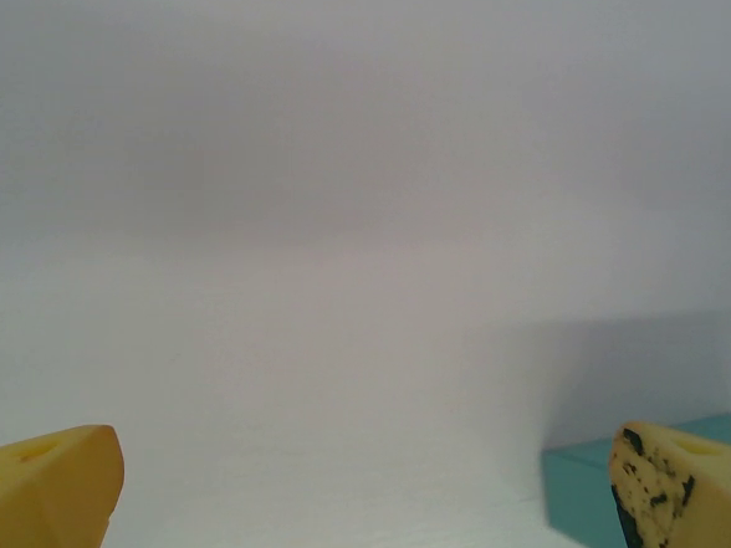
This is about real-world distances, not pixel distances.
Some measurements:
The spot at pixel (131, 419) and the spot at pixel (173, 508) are 4.2 centimetres apart.
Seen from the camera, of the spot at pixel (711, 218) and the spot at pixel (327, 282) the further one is the spot at pixel (711, 218).
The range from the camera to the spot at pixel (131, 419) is 20.1 centimetres.
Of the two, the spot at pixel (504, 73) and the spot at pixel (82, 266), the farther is the spot at pixel (504, 73).
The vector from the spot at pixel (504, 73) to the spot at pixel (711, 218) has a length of 17.9 centimetres.
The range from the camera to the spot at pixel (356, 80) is 25.6 centimetres.
